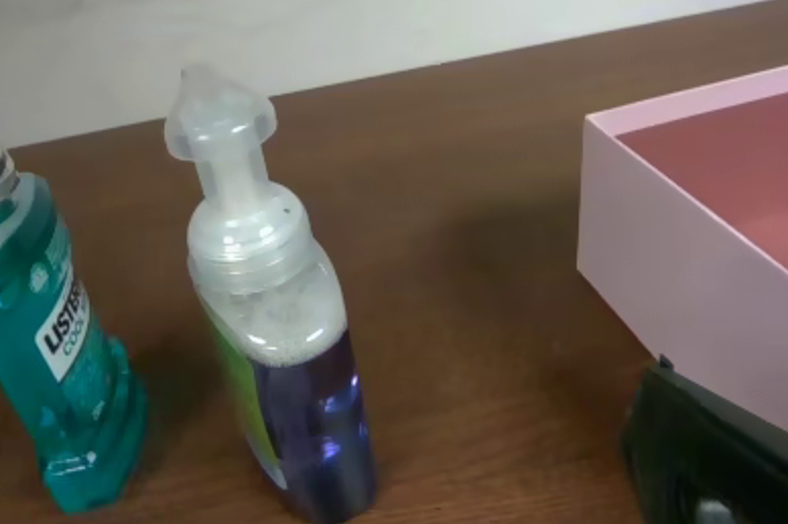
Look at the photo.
Question: What side-to-side motion aligns the claw with the mouthwash bottle at (11, 299) (millimetres)?
Answer: left by 105mm

Question: Distance from the jaw tips to the mouthwash bottle at (11, 299) along the approach axis (millimetres)?
Answer: 116mm

